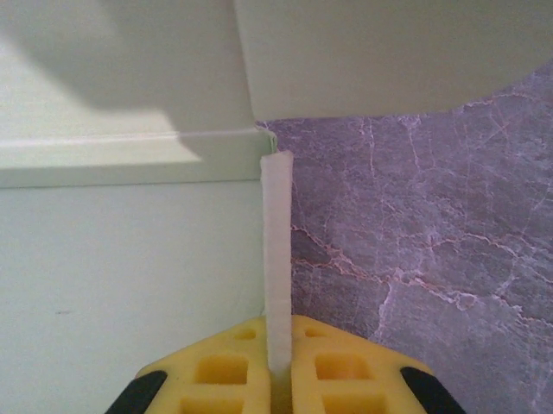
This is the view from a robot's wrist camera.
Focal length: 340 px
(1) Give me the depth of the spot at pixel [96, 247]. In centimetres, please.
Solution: 10.6 centimeters.
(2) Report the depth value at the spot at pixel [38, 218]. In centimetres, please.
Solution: 10.8 centimeters.
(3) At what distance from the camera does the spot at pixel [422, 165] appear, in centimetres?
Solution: 10.8 centimeters.
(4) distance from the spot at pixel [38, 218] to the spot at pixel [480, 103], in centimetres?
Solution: 14.8 centimeters.
